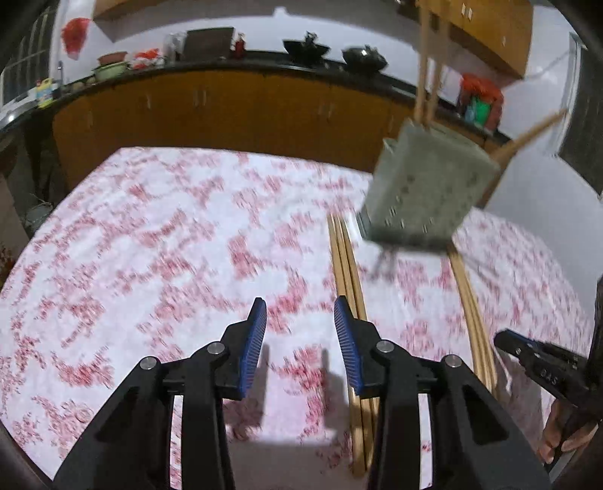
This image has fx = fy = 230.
Pixel (309, 76) and pixel (274, 261): which of them is farther from the lens? pixel (309, 76)
Looking at this photo, what's the depth of pixel (216, 224)? 24.1 cm
Say the depth of pixel (342, 305). 11.1 cm
From the camera, how far is pixel (367, 200)? 27.2 cm
What distance is there between pixel (216, 224) and pixel (367, 200)? 17.8 cm
Length of the straight line joining pixel (309, 76) and pixel (245, 130)? 52.0 cm
In the actual world, pixel (334, 270) is how far from pixel (342, 305)? 11.4 cm
